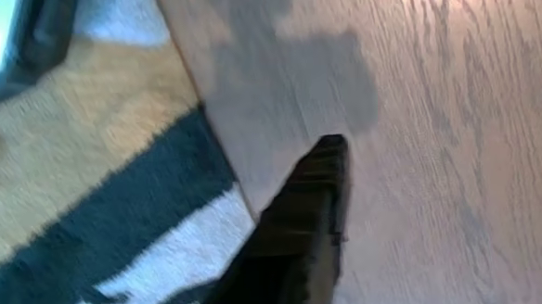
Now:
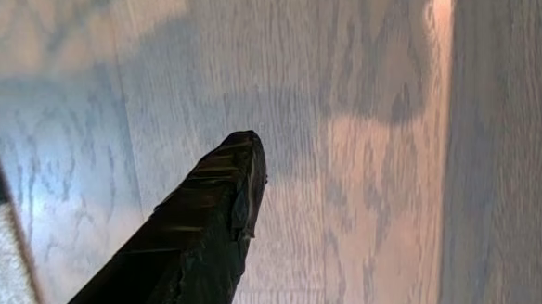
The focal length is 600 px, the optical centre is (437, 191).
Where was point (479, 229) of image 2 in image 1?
out of view
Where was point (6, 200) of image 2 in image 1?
[236, 179]
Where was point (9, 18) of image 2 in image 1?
[219, 57]
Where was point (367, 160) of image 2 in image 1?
[456, 90]
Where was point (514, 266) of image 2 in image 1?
out of view
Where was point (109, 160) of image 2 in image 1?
[292, 135]
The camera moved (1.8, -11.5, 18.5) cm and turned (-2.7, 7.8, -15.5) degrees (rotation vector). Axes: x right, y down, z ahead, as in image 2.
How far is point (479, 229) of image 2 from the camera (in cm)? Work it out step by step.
Match in image 1: out of view, so can't triangulate
Depth ≈ 47.3 cm
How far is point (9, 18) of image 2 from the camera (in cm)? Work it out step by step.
Match in image 1: (219, 57)
Lens distortion: small
With the camera's turn undone = (219, 57) rotated by (2.7, -7.8, 15.5) degrees = (170, -50)
Disparity in x = 170 - 9 = 161 px
Pixels from centre = 170 - 437 = -267 px
Depth = (focal length * move right - pixels from centre * move ahead) / disparity = (600 * 1.8 - (-267) * 18.5) / 161 = (1080 - (-4939.5)) / 161 = 6019.5 / 161 = 37.4 cm
